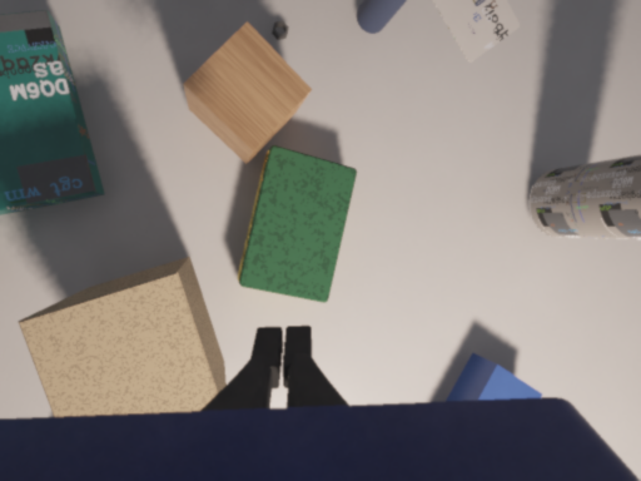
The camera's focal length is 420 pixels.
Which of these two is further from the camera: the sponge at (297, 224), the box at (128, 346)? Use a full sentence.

Between the sponge at (297, 224) and the box at (128, 346), the one lying at greater depth is the sponge.

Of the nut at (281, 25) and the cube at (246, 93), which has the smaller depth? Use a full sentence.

Of the nut at (281, 25) and the cube at (246, 93), nearest the camera position is the cube.

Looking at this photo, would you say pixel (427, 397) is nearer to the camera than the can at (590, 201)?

no

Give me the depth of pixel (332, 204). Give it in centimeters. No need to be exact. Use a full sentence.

From the lens, pixel (332, 204) is about 26 centimeters away.

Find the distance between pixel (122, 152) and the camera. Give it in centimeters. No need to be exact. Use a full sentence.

In this image, the depth of pixel (122, 152) is roughly 25 centimeters.

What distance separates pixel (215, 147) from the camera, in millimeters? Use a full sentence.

From where the picture was taken, pixel (215, 147) is about 266 millimeters away.

